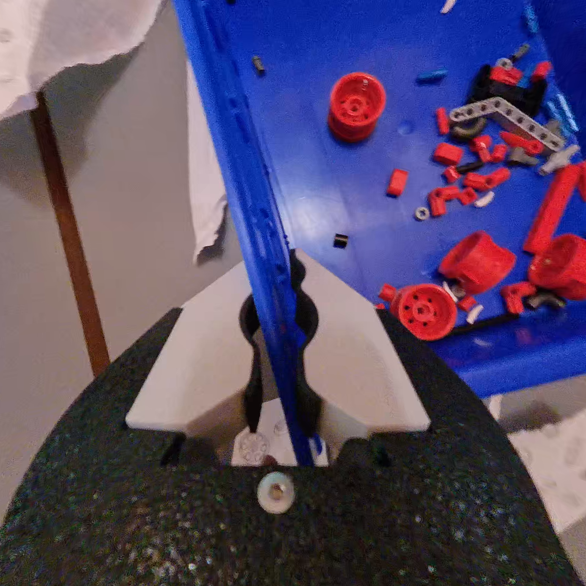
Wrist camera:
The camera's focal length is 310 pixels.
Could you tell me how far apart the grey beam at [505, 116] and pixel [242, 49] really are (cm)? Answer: around 16.7 cm
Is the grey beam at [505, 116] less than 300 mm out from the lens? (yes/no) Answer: yes
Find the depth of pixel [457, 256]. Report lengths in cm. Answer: around 17.9 cm
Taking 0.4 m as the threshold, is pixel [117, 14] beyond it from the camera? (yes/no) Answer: no
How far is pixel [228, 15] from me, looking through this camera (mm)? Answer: around 191 mm
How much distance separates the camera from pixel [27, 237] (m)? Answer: around 0.199 m
